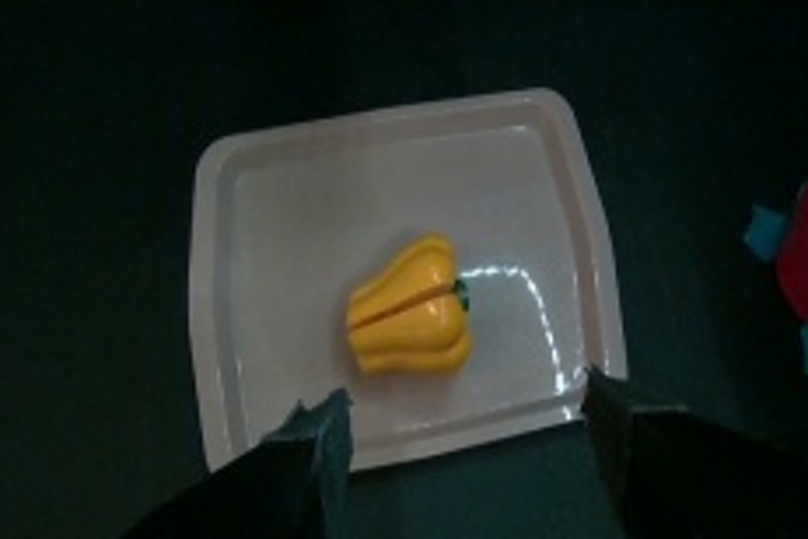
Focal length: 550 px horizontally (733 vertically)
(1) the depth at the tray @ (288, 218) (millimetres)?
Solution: The depth is 308 mm.
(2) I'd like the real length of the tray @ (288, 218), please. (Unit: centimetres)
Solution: Maybe 22.8 cm.
